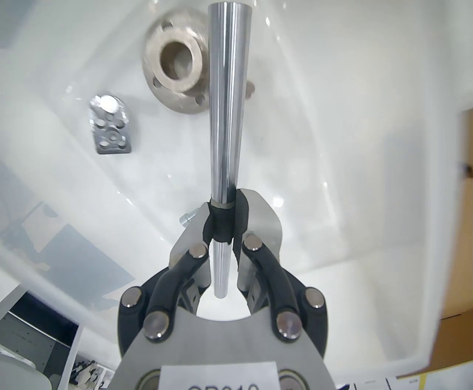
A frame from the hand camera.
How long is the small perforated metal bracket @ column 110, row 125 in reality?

Approximately 0.044 metres.

